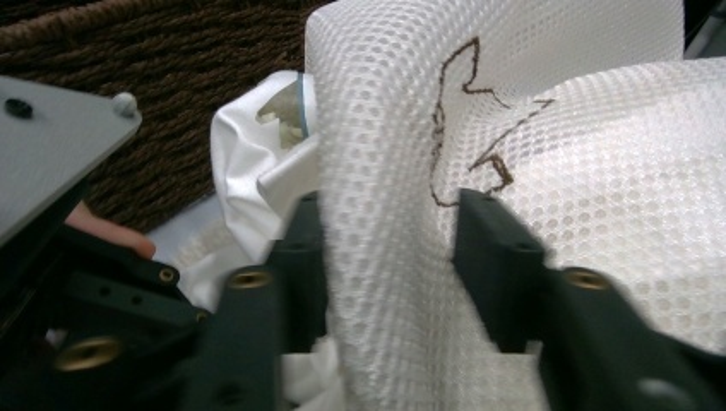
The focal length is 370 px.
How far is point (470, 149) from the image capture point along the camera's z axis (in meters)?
0.16

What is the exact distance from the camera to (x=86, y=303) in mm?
112

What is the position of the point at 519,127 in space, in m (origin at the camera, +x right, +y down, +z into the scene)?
(0.070, -0.035, 0.166)

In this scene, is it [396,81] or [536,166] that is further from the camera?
[536,166]

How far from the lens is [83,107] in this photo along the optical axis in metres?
0.09

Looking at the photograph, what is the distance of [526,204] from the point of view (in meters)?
0.14

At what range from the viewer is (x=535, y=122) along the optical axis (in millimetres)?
167

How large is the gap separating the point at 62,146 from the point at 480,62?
0.472ft

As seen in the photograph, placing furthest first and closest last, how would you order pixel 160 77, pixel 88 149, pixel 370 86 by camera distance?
pixel 160 77 → pixel 370 86 → pixel 88 149

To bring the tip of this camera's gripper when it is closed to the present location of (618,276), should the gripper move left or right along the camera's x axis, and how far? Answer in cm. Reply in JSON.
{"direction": "right", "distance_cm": 7.3}

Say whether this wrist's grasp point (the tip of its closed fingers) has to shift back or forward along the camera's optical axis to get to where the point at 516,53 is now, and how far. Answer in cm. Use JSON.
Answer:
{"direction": "forward", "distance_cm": 5.2}

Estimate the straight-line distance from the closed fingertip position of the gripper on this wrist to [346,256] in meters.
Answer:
0.03

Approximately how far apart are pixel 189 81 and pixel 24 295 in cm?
13.0

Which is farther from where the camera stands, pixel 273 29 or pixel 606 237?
pixel 273 29

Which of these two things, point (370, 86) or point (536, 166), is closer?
point (370, 86)

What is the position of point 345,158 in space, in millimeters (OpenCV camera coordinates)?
(-4, -12, 96)

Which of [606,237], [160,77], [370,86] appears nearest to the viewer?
[370,86]

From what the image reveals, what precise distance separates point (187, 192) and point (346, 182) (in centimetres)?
17.0

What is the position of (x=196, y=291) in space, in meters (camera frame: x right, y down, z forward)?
(-0.089, 0.046, 0.198)

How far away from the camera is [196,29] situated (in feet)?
0.59

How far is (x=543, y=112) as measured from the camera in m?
0.17

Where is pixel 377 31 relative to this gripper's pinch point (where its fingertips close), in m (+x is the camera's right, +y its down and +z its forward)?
(-0.004, -0.061, 0.004)

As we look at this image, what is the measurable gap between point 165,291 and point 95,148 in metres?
0.07

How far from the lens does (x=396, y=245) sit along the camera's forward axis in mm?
91

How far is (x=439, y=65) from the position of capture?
0.437 ft

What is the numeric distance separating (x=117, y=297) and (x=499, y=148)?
15.4 cm
